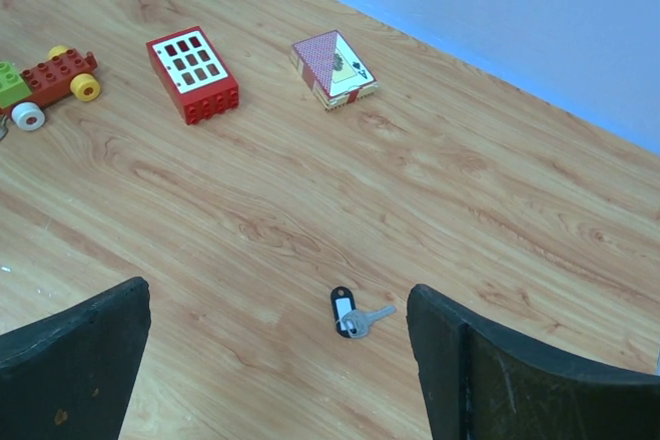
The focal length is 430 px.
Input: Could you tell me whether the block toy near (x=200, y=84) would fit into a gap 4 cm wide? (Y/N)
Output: N
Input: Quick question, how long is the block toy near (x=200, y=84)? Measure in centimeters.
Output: 10 cm
